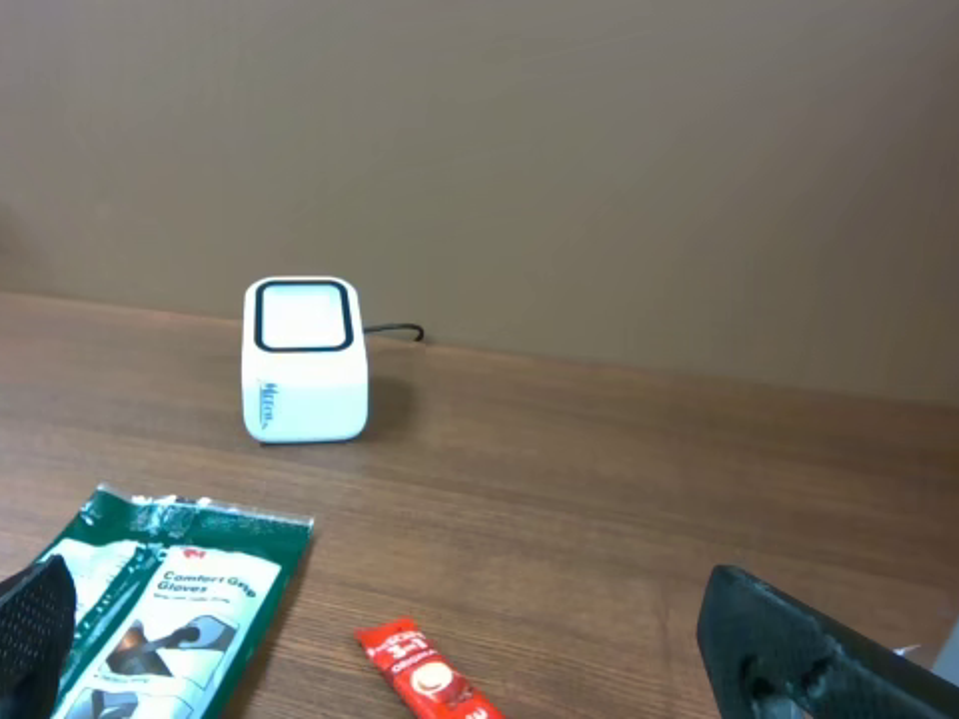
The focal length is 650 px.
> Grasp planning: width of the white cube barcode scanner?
approximately 3.4 in
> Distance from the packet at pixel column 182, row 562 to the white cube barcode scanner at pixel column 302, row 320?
approximately 8.1 in
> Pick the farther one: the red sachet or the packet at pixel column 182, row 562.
the packet
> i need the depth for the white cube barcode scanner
approximately 19.1 in
